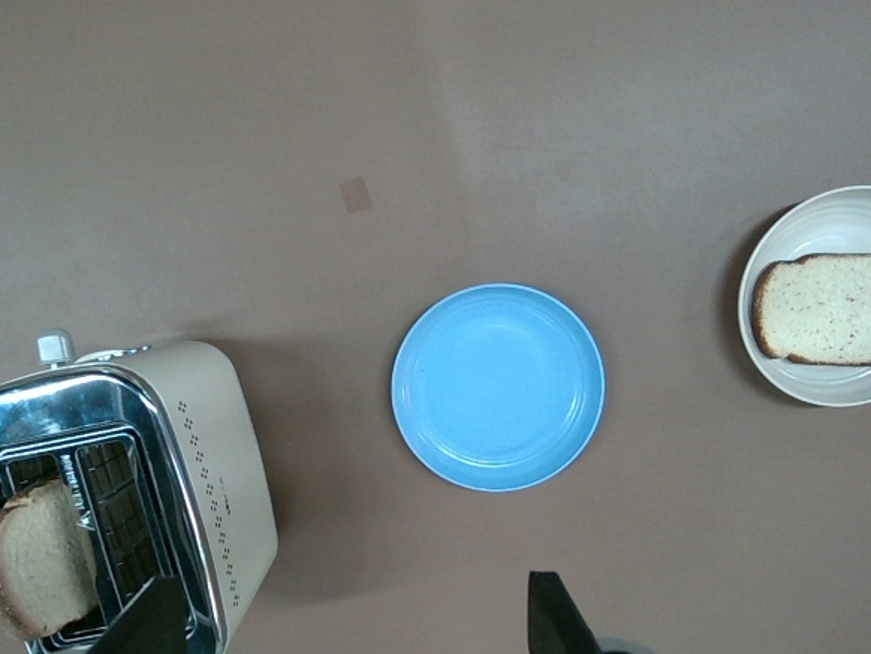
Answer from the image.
[request] Compute the distance along the gripper's forward axis from the finger tips to the bread slice @ (35, 561). Answer in a sentence.
[reply] Along the gripper's pointing direction, the bread slice @ (35, 561) lies ahead of the fingertips by 0.218 m.
[request] Which way is the bread slice @ (35, 561), left or right of the gripper jaws? Answer in a sentence.
[reply] Compared with the jaws, the bread slice @ (35, 561) is off to the left.
[request] What lateral and vertical jog brings the TCP onto the line toward the plate @ (497, 373)? Answer in a sentence.
[reply] For a straight-on approach to the plate @ (497, 373), shift the end effector 0.105 m right and 0.020 m up.
[request] The plate @ (497, 373) — how far ahead of the fingertips along the approach axis? Answer in a sentence.
[reply] Along the gripper's pointing direction, the plate @ (497, 373) lies ahead of the fingertips by 0.393 m.
